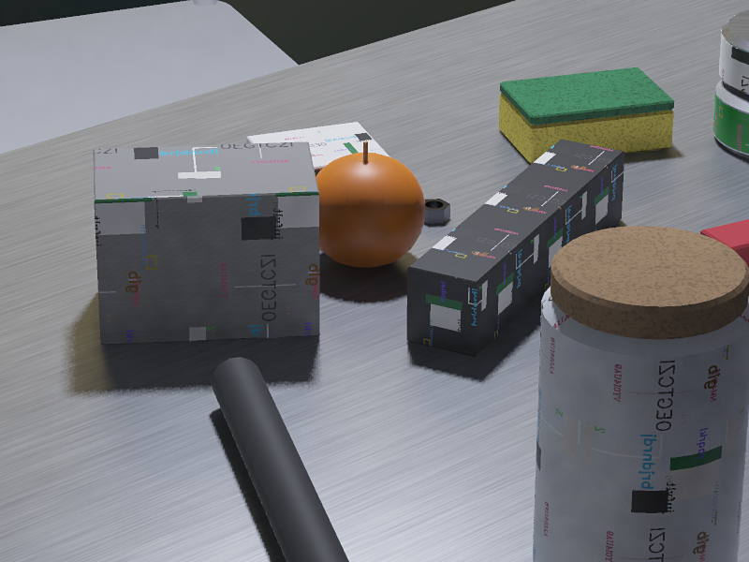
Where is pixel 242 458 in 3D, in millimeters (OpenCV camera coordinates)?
(-61, 83, 1226)

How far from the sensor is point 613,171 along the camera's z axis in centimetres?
146.9

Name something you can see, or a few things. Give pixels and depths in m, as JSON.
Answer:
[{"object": "jar", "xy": [642, 399], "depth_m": 1.070}, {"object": "box", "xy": [511, 247], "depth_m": 1.361}]

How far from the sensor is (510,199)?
1.42m

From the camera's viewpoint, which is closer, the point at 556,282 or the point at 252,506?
the point at 556,282

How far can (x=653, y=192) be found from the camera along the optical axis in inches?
60.34

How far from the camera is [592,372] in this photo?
1074mm

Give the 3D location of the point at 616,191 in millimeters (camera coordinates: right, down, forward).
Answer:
(136, -50, 1480)

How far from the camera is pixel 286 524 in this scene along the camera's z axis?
1.15 meters

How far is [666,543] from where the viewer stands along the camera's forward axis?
3.611ft

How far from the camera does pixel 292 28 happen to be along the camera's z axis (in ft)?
12.79

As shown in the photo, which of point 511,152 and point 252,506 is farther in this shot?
point 511,152

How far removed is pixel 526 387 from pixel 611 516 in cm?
22.2

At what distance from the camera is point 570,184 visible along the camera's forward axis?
1436 millimetres

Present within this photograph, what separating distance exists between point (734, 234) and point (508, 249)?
5.90 inches

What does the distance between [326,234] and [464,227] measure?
7.9cm

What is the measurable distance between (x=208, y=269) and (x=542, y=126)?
29.8 cm

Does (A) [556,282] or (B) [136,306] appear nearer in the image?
(A) [556,282]
